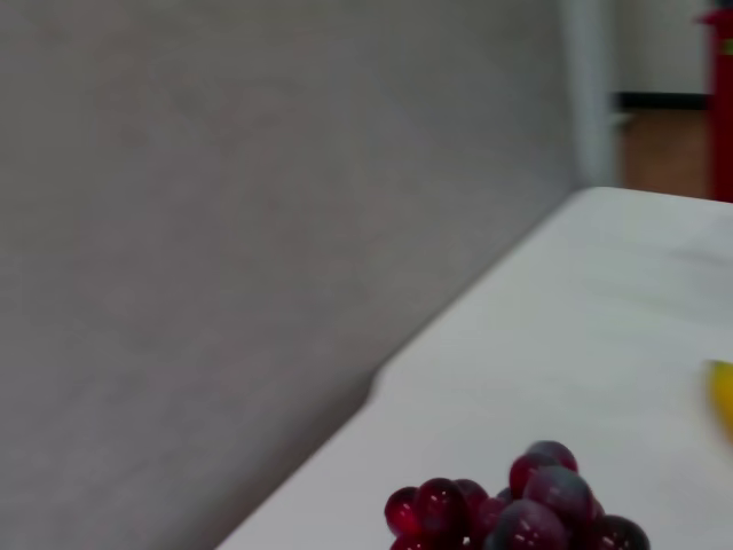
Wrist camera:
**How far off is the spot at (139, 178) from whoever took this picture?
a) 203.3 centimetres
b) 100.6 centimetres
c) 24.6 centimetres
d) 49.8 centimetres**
d

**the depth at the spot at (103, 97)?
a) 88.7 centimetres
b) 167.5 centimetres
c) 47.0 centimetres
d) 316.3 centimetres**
c

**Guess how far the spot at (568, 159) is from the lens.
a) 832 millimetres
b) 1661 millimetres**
a

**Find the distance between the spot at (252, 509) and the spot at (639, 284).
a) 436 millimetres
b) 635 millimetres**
a

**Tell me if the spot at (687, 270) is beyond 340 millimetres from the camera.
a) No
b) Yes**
b

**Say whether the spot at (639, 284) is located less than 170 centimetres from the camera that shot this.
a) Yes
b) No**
a

